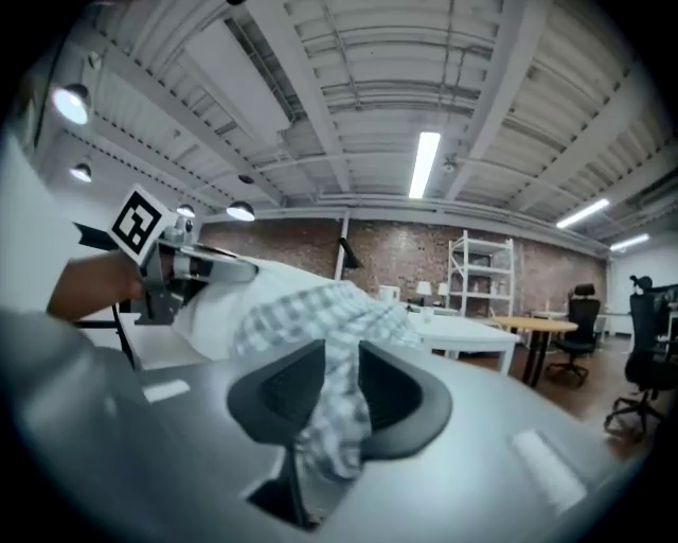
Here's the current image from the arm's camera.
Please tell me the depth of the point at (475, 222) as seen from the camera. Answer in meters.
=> 2.65
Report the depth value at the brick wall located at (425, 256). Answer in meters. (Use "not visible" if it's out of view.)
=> 2.87
